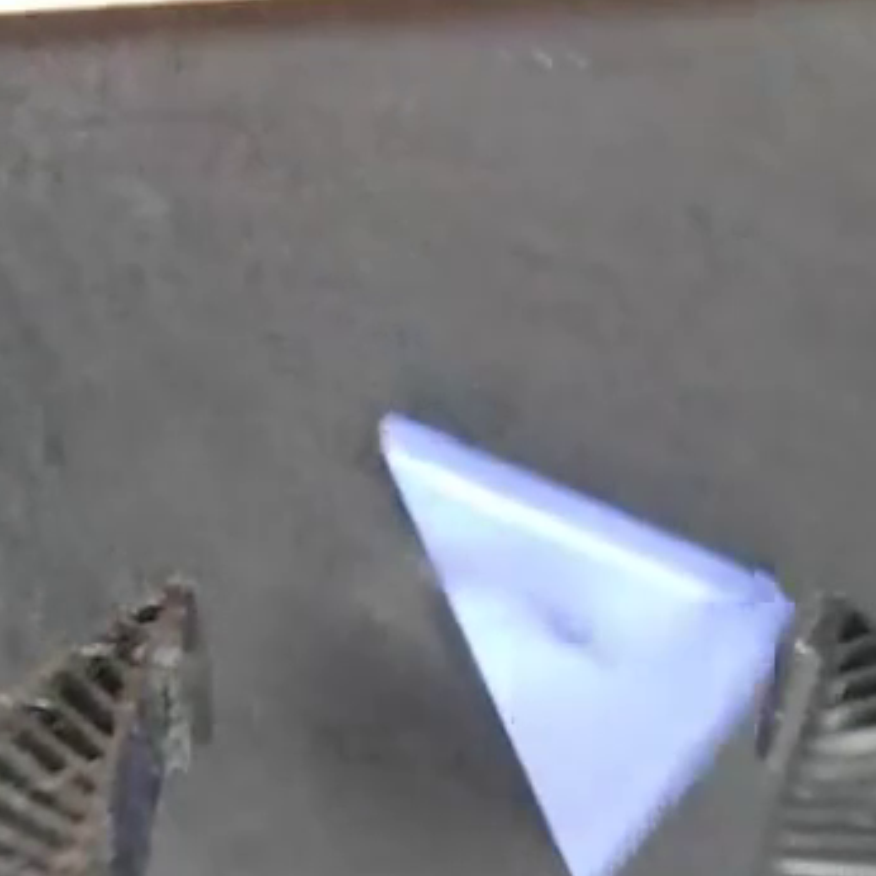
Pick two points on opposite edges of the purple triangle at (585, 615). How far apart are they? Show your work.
Physical size ≈ 3.2 cm
Edges: (477, 664), (720, 556)
Size in the image = √((720 - 477)² + (664 - 556)²) = 266 px
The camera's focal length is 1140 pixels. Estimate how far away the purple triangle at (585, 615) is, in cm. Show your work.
Distance = focal length · physical size / size in the image = 1140 · 3.2 / 266 = 13.7 cm
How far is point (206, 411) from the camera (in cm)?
13.7
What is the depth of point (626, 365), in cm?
12.3
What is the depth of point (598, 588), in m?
0.131
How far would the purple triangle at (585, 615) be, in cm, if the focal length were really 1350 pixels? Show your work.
Distance = focal length · physical size / size in the image = 1350 · 3.2 / 266 = 16.2 cm
